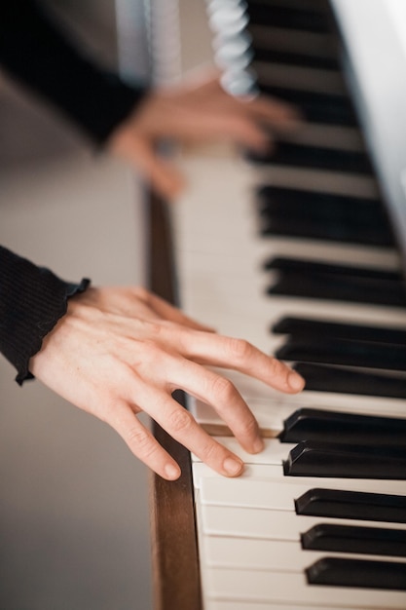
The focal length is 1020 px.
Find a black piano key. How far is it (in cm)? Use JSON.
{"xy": [322, 216], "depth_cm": 62.8}
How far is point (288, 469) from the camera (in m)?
0.45
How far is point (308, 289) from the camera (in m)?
0.57
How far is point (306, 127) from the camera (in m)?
0.69
